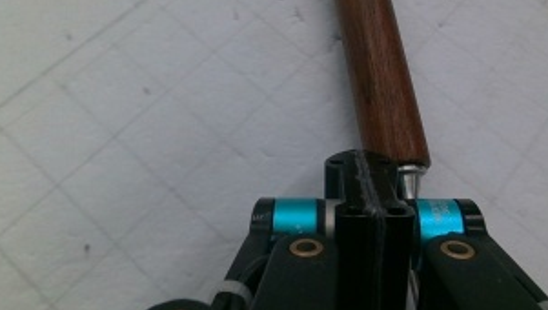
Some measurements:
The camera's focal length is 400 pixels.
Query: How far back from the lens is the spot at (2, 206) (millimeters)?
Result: 109 millimeters
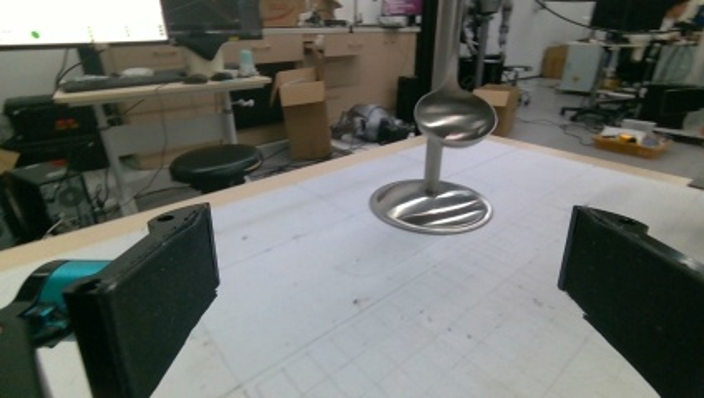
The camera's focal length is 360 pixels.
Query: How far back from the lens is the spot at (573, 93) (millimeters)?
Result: 4415 millimeters
